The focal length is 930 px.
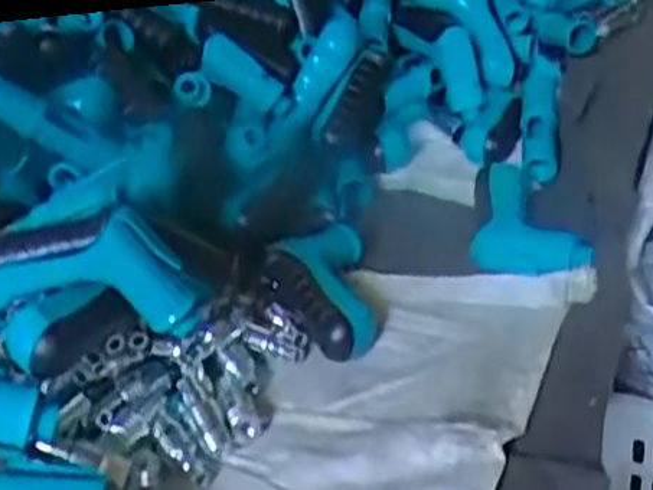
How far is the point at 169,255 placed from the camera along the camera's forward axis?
55.3 cm

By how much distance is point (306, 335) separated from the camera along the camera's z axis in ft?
2.081

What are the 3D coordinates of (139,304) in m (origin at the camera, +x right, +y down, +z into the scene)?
(-0.111, 0.036, 0.554)

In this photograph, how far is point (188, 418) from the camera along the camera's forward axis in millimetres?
565

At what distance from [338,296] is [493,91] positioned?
1.149ft

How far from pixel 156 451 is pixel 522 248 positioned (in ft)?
0.964

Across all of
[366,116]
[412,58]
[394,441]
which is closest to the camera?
[394,441]

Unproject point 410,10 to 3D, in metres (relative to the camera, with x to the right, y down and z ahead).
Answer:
(0.083, -0.234, 0.928)

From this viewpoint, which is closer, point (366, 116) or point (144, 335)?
point (144, 335)

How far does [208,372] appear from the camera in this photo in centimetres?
60.7

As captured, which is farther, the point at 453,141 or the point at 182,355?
the point at 453,141

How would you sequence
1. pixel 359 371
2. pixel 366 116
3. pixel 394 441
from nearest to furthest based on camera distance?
pixel 394 441 → pixel 359 371 → pixel 366 116

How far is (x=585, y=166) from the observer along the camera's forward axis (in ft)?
2.476

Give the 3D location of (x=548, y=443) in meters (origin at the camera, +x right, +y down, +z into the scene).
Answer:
(0.129, 0.115, 0.540)

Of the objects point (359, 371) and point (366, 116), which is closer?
point (359, 371)

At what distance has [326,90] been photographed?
81.3cm

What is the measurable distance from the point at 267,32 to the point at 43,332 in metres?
0.451

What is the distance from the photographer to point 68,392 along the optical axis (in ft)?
1.856

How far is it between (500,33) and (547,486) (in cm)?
55.1

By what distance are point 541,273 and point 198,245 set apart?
0.241m

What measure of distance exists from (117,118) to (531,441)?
408 mm

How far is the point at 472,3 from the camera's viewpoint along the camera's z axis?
0.933m

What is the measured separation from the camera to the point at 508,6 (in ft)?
3.221
